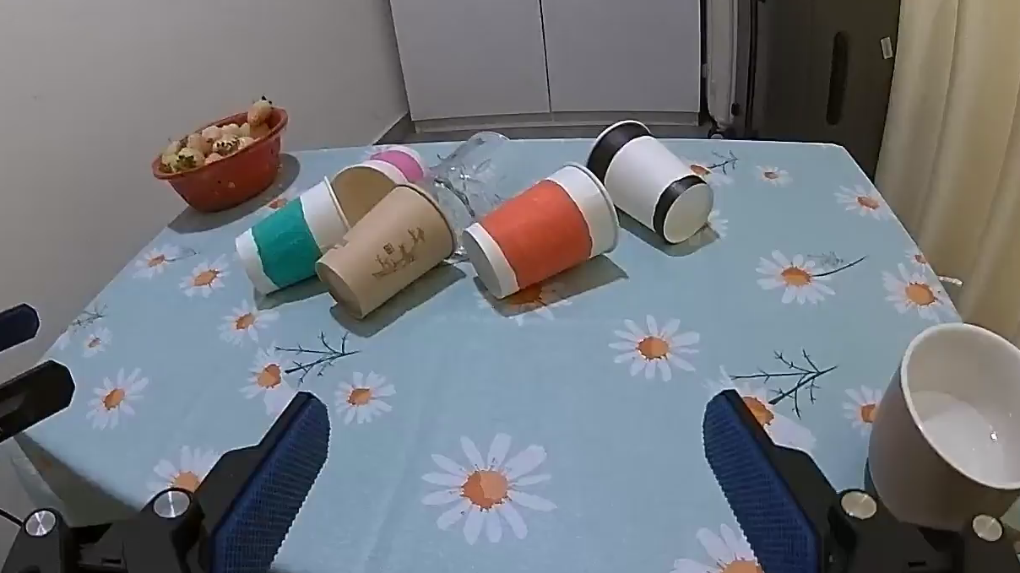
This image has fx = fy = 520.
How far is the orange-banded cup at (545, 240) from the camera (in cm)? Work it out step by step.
Actual size ≈ 6.1 cm
Edge pixels: (522, 191), (561, 273)
Apparent size = √((561 − 522)² + (273 − 191)²) = 91 px
Distance = focal length × actual size ÷ apparent size = 520 × 6.1 ÷ 91 = 34.9 cm
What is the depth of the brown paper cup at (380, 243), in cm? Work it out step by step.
Actual size ≈ 5.8 cm
Edge pixels: (359, 220), (415, 281)
Apparent size = √((415 − 359)² + (281 − 220)²) = 83 px
Distance = focal length × actual size ÷ apparent size = 520 × 5.8 ÷ 83 = 36.3 cm
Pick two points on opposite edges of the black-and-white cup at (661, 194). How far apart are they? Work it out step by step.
Actual size ≈ 11.1 cm
Edge pixels: (598, 137), (701, 230)
Apparent size = √((701 − 598)² + (230 − 137)²) = 139 px
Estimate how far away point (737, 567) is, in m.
0.186
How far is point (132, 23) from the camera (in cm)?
65.2
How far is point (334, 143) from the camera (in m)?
1.386
